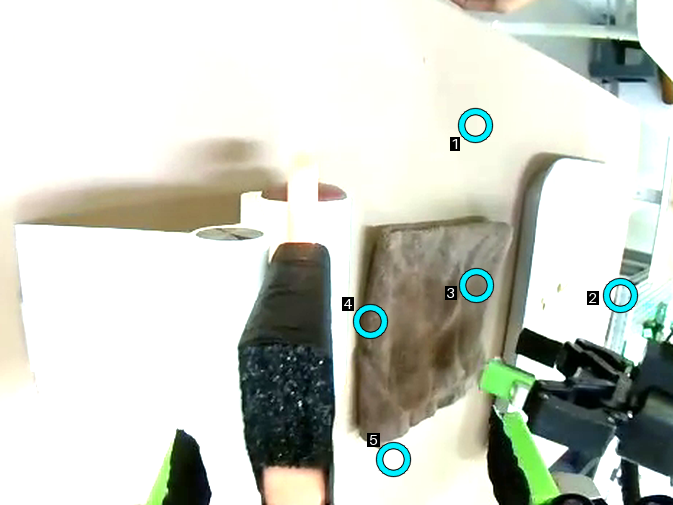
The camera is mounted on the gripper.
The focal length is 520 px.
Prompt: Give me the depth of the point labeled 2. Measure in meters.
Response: about 1.795 m

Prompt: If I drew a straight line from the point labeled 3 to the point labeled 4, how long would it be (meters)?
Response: about 0.126 m

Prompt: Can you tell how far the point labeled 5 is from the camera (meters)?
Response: about 0.427 m

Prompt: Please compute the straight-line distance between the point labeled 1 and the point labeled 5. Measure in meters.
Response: about 0.291 m

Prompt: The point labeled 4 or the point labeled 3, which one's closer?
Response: the point labeled 4

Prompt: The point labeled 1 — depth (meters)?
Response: about 0.413 m

